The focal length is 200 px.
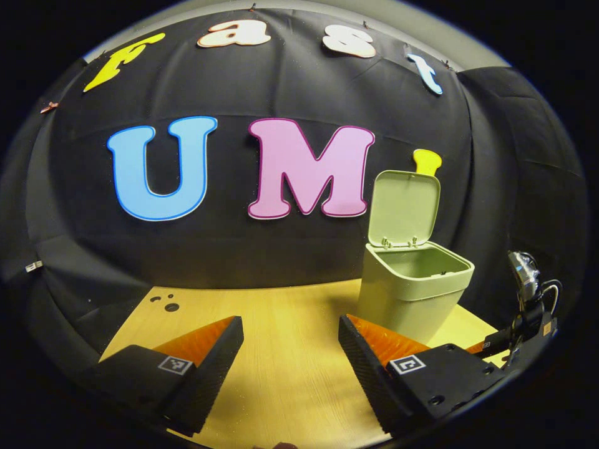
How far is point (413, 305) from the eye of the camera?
28.1 centimetres

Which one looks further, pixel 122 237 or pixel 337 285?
pixel 337 285

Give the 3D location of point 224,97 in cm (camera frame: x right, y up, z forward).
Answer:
(-17.8, 36.2, 37.9)

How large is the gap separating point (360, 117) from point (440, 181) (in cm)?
43.2

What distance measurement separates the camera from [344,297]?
646 millimetres

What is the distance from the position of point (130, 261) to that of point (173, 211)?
0.292 m

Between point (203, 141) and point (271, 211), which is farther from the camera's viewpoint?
point (271, 211)

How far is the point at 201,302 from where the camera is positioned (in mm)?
554

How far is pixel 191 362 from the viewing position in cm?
6.1

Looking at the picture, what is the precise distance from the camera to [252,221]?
0.527m

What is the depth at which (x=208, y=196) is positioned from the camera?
462 millimetres

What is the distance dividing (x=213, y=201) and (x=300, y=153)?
10.23 inches

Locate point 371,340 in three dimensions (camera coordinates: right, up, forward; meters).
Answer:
(0.045, -0.079, 0.097)

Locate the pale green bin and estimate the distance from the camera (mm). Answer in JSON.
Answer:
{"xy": [413, 290], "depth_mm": 270}

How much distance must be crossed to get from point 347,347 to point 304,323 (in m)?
0.462

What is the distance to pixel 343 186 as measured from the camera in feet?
1.773

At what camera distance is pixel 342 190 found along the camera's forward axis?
0.545m

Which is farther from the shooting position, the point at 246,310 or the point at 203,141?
the point at 246,310
